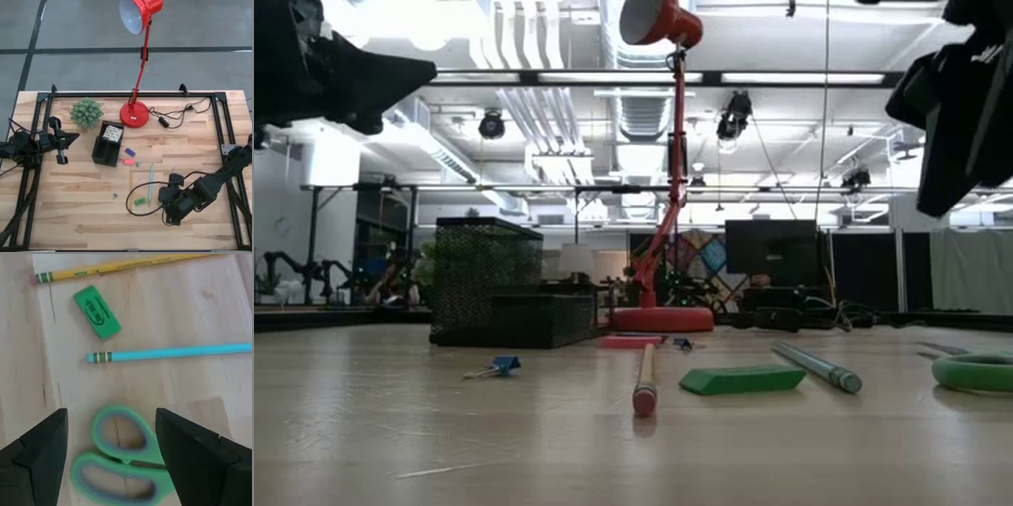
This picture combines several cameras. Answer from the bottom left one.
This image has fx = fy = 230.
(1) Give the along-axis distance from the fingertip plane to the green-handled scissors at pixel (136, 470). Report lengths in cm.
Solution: about 4.2cm
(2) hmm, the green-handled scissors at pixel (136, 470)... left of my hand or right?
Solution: right
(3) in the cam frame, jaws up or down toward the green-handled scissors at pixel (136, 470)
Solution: down
